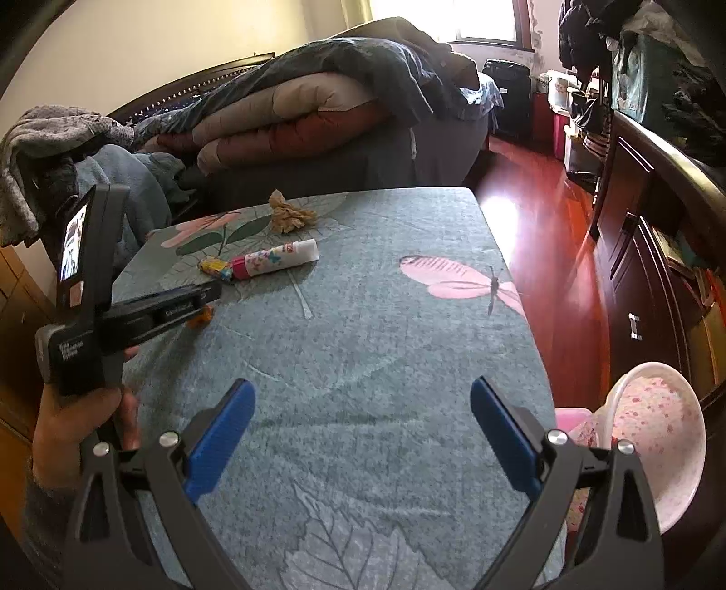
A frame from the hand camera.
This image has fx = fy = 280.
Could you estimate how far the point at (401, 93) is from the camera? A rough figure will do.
15 in
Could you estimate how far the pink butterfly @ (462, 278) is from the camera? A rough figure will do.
9 in
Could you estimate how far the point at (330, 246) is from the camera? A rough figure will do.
11 in
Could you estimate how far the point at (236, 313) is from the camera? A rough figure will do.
9 in
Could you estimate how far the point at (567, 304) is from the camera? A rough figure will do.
31 in
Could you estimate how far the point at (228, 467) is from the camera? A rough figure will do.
6 in
